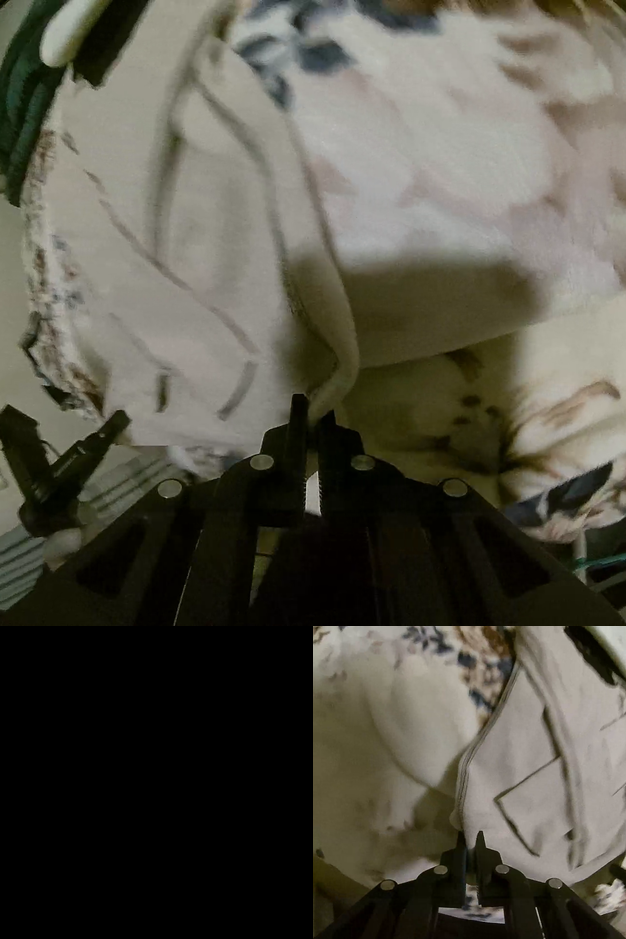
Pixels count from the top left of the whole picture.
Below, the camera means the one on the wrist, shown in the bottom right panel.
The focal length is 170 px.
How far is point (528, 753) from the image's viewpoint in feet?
0.490

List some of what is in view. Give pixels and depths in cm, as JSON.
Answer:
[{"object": "garment", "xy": [537, 774], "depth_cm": 15.3}]

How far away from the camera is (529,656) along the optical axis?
0.464 feet

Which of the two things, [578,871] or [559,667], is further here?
[578,871]

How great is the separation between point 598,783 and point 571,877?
13.8cm

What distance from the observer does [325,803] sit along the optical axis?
0.360ft

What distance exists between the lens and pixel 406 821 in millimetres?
126

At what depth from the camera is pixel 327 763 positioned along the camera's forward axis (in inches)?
4.20

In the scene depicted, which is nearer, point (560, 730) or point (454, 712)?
point (454, 712)

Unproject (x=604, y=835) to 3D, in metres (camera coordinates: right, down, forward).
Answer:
(0.209, 0.079, 0.193)

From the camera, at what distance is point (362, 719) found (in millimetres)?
118

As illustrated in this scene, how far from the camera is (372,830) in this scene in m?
0.120

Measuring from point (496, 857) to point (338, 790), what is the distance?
0.131 m

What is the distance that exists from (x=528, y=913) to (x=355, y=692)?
192 millimetres

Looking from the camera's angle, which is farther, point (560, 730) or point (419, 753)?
point (560, 730)

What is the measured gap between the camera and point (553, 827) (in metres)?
0.164

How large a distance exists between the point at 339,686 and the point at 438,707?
0.342 feet

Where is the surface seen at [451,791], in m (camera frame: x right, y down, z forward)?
(-0.014, 0.007, 0.132)
